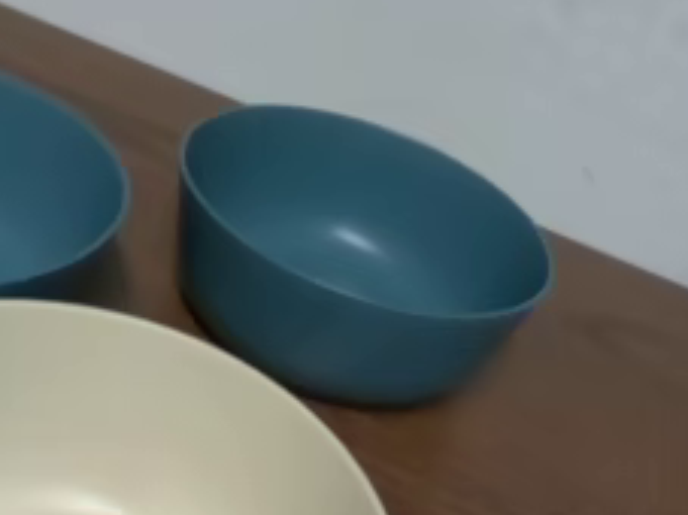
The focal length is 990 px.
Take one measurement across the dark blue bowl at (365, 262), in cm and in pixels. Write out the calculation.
Physical span ≈ 13.6 cm
Opposite edges: (182, 186), (507, 334)
Span in pixels = √((507 - 182)² + (334 - 186)²) = 357 px
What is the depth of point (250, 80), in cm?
61.9
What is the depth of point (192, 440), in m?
0.297
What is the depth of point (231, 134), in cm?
45.0
